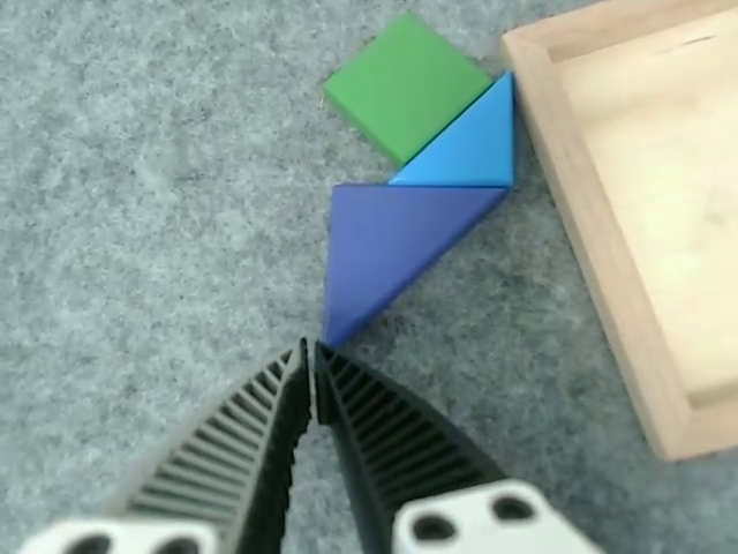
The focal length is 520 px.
Q1. whats closer to the camera the green square @ 405,84 or the point at 34,106
A1. The green square @ 405,84 is closer to the camera.

Q2. Tell me how far it is between the dark blue triangle @ 392,242 and the point at 443,28. Use centimeters.
A2. 7cm or so.

Q3. Can you tell if the dark blue triangle @ 392,242 is more than 7.6cm away from the camera?
A3. Yes.

